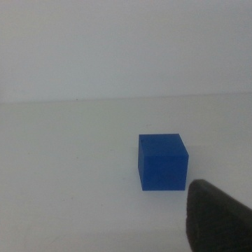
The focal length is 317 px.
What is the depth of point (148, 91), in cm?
64.0
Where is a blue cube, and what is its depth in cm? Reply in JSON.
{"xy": [162, 162], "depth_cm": 36.6}
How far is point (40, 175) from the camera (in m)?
0.431
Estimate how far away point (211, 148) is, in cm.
46.2
